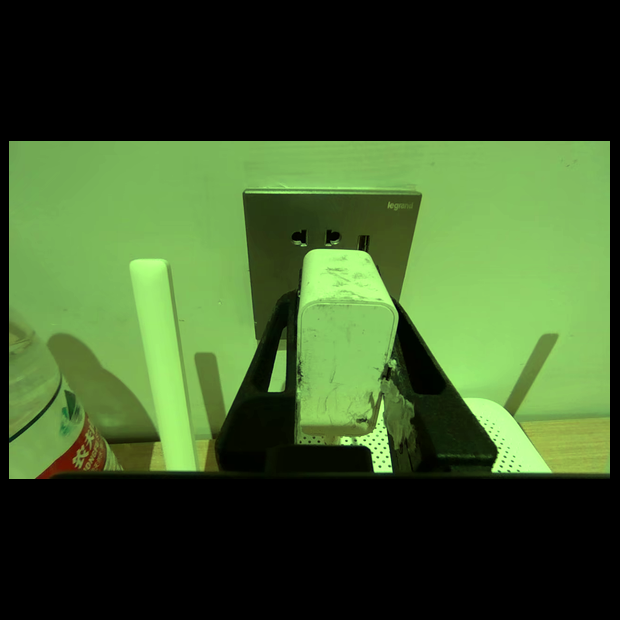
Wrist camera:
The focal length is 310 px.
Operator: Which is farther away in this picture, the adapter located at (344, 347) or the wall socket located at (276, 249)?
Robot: The wall socket sits farther back.
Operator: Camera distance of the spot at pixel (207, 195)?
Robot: The spot at pixel (207, 195) sits about 6.1 inches away.
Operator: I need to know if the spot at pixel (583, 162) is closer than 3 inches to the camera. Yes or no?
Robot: No
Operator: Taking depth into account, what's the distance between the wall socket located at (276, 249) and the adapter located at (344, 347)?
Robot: Roughly 3.5 inches.
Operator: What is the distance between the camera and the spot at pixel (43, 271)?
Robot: Maybe 6.6 inches.
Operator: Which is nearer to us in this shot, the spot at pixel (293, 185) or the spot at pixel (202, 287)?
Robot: The spot at pixel (293, 185) is closest.
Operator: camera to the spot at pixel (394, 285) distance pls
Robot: That's 7.1 inches.
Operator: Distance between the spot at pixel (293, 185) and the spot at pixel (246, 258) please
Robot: Estimated: 1.9 inches.
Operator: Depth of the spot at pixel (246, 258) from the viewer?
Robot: Close to 6.8 inches.
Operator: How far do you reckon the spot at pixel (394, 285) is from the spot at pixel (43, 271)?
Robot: The distance is about 7.8 inches.
